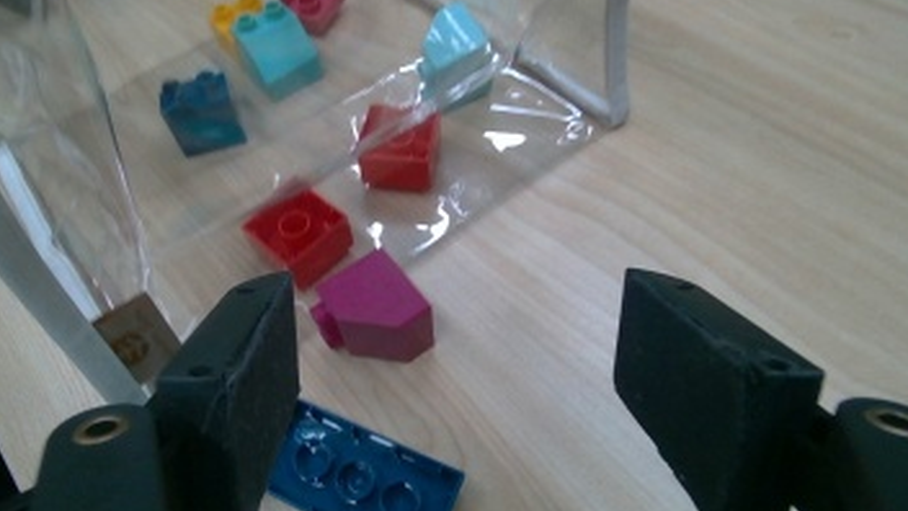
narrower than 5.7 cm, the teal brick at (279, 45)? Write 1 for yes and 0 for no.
1

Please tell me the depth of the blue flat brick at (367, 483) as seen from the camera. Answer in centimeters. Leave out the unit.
17.7

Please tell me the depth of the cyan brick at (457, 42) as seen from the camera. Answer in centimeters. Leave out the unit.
25.5

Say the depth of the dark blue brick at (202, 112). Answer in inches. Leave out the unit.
10.3

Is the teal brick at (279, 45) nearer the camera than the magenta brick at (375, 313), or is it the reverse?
magenta brick

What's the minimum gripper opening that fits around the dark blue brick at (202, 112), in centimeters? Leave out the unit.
3.1

